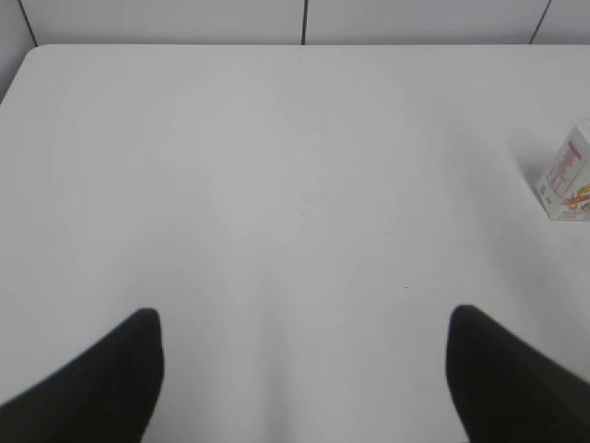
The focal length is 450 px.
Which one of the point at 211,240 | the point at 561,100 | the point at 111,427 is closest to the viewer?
the point at 111,427

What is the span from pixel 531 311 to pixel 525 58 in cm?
43.9

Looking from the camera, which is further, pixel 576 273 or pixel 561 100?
pixel 561 100

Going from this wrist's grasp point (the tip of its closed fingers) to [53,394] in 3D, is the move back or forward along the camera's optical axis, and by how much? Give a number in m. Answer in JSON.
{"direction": "back", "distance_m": 0.040}

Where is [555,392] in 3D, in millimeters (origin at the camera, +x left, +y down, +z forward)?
(-45, 32, 79)

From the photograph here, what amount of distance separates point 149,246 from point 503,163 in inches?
14.99

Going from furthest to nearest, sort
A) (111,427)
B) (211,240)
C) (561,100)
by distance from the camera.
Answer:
(561,100) > (211,240) > (111,427)

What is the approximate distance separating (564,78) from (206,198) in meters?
0.517

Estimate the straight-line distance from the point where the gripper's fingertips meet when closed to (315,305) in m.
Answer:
0.258

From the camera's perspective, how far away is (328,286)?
0.386 metres

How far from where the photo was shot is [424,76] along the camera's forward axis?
626 millimetres

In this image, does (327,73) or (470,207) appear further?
(327,73)

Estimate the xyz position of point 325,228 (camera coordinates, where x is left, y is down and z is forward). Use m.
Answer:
(-0.029, 0.021, 0.431)

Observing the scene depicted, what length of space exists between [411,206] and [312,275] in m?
0.133

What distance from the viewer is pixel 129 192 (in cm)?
45.7

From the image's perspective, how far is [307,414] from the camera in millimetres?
314

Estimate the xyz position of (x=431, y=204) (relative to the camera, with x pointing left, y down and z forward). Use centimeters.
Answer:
(-13.7, -0.2, 45.7)

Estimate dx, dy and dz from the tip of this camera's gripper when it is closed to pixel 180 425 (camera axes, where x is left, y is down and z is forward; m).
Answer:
(0.080, 0.112, 0.187)

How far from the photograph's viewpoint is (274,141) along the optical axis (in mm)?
519

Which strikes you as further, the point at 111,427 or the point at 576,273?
the point at 576,273

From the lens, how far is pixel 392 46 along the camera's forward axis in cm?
68.2

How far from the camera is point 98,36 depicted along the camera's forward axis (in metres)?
0.669

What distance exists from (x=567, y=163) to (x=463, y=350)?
0.376 metres

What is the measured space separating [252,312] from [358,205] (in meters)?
0.157

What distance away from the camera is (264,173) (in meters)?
0.481

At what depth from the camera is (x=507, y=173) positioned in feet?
1.610

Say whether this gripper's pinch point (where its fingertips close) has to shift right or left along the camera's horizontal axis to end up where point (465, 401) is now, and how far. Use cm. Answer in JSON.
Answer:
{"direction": "right", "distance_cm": 3.8}
